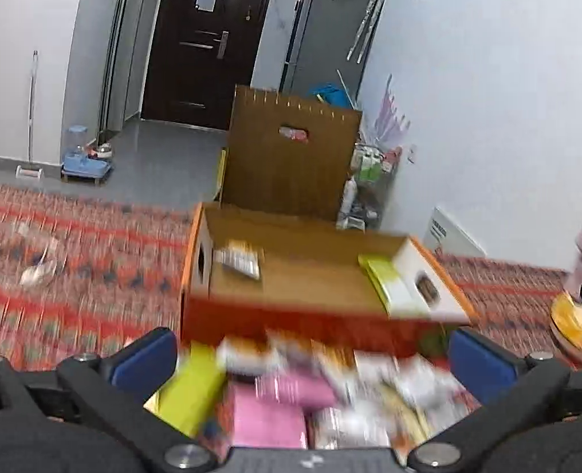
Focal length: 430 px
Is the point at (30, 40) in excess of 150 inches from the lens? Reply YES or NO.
NO.
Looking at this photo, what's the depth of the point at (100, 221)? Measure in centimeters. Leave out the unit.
62.0
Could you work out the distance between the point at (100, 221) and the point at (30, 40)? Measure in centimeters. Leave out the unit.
238.9
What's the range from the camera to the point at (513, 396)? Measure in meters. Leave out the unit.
0.073
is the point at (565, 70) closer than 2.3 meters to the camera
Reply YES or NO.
YES.
